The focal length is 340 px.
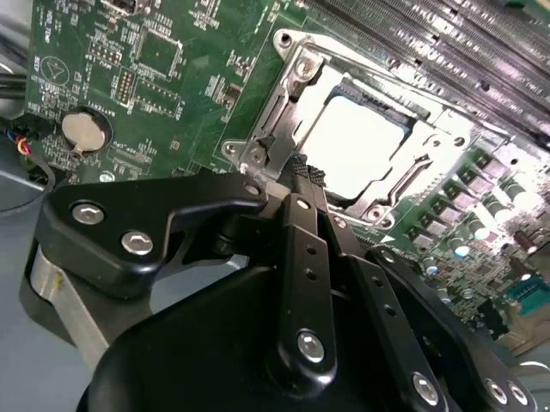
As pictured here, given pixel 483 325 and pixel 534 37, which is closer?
pixel 534 37

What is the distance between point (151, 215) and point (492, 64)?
14.6 centimetres

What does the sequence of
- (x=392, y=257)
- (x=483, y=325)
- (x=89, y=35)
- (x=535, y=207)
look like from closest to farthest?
(x=392, y=257) → (x=89, y=35) → (x=535, y=207) → (x=483, y=325)

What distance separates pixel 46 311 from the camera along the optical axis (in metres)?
0.079

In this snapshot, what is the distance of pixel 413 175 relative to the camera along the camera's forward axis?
0.167 m

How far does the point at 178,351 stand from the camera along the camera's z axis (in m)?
0.059

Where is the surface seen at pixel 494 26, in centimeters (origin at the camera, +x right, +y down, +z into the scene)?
(8.6, -6.9, 13.0)

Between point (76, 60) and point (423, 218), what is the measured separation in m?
0.186

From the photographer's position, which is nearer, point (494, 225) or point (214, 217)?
point (214, 217)

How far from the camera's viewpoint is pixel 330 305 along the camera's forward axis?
75mm

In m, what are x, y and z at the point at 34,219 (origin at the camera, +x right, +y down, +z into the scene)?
(-0.116, 0.007, 0.163)

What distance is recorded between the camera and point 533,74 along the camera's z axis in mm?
140

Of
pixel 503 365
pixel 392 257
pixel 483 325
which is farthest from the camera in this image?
pixel 483 325

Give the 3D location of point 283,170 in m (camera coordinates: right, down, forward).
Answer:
(0.005, -0.017, 0.167)

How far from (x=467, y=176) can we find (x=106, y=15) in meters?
0.179

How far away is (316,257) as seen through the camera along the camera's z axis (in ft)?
0.297

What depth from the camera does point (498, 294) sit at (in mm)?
219

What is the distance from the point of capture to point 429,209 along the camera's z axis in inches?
7.21

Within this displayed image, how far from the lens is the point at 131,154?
6.78 inches

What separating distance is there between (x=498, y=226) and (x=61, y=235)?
20.7 cm

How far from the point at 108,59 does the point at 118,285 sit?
11.9 centimetres
